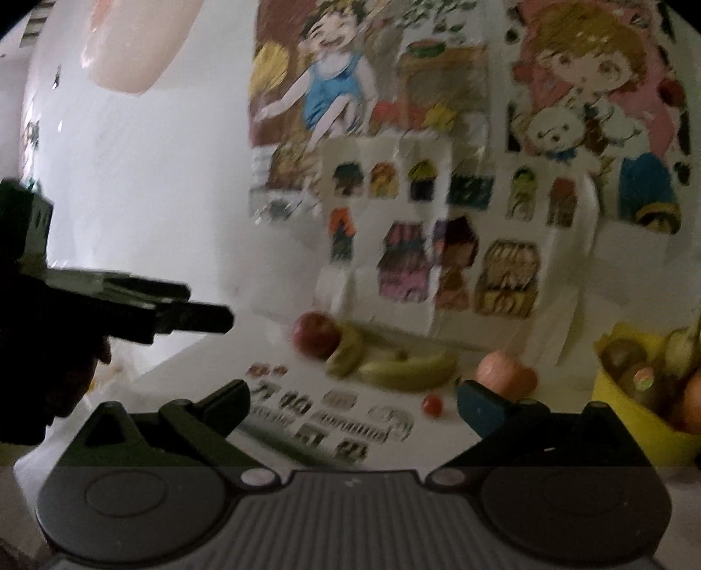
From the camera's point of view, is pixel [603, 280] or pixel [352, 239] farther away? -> pixel [352, 239]
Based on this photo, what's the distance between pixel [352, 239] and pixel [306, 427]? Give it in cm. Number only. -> 26.7
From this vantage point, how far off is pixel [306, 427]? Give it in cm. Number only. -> 33.3
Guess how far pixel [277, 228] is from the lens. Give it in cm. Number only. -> 51.6
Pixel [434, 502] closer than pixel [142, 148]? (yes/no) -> Yes.
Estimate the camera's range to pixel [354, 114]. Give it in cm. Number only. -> 39.1
